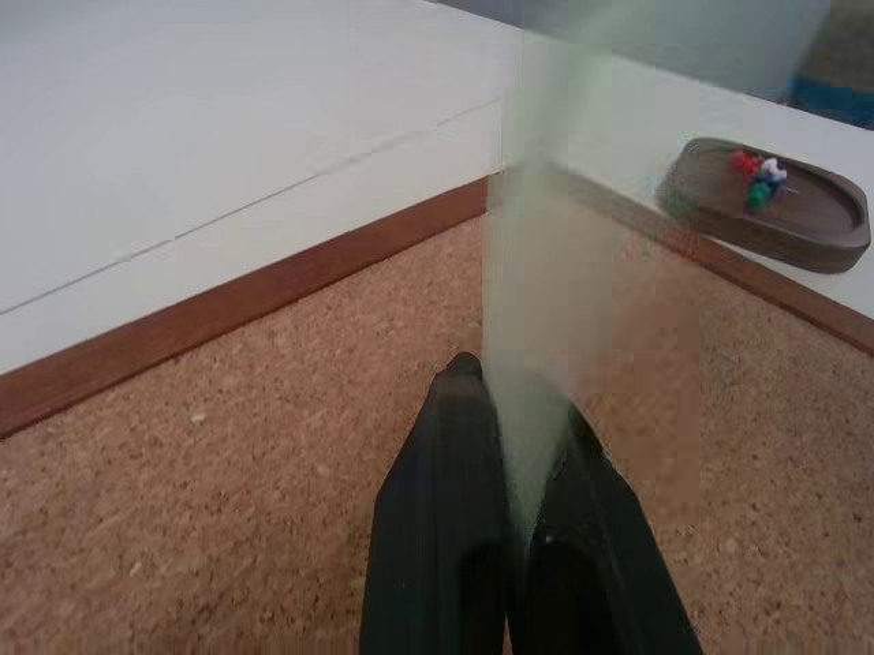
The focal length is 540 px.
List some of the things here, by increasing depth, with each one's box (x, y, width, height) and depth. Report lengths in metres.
cork board: [0, 221, 874, 431], 0.113 m
brown wooden tray: [658, 138, 212, 135], 0.240 m
colorful push pin: [746, 181, 27, 31], 0.251 m
colorful push pin: [732, 150, 30, 26], 0.278 m

